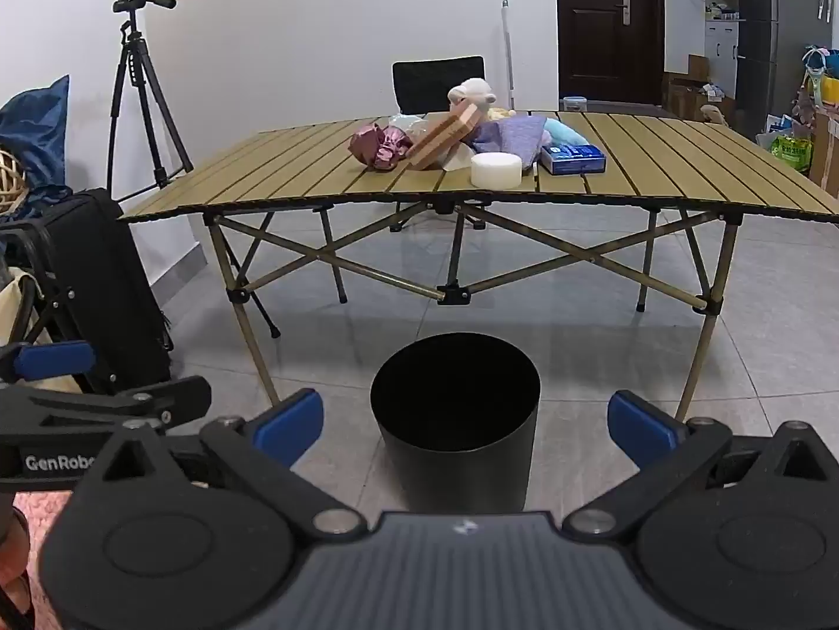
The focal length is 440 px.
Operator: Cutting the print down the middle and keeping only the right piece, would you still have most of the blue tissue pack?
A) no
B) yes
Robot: B
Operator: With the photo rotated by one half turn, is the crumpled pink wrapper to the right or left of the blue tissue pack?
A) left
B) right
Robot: B
